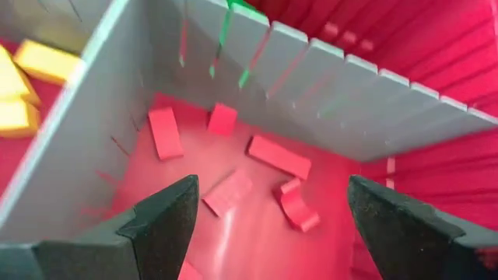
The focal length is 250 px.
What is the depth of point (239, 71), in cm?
24.9
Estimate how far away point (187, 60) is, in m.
0.251
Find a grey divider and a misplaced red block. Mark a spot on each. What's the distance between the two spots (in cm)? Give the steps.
Grey divider: at (57, 187), depth ≈ 15.1 cm
Misplaced red block: at (223, 115), depth ≈ 33.3 cm
Difference in the image plane ≈ 10.2 cm
Depth difference = 33.3 - 15.1 = 18.2 cm
Distance = sqrt(difference in the image plane^2 + depth difference^2) = sqrt(10.2^2 + 18.2^2) = 20.9 cm
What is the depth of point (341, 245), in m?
0.360
